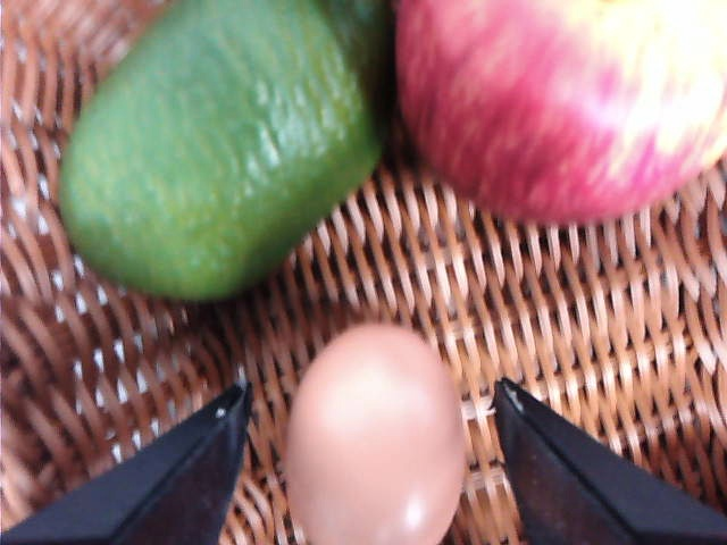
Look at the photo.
What's the depth to the basket seen at (545,308)? Answer: 14.3 centimeters
Locate a tan egg with one point. Answer: (375,436)
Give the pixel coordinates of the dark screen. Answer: not in the image
Distance of the apple seen at (562,102) from the lens? Answer: 7.4 centimeters
